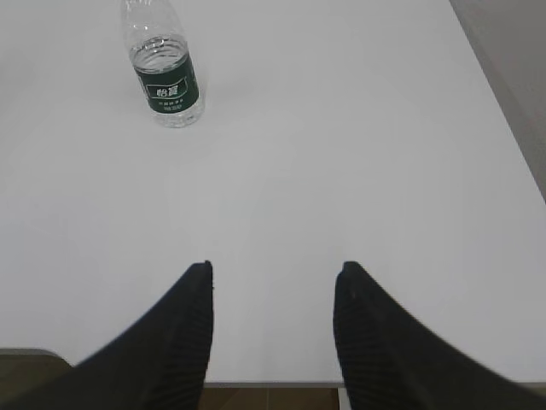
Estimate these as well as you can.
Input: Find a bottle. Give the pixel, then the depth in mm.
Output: [164, 72], 417 millimeters
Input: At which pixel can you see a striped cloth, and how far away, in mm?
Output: striped cloth not visible
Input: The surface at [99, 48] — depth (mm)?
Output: 572 millimeters
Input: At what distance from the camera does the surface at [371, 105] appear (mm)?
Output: 490 millimeters
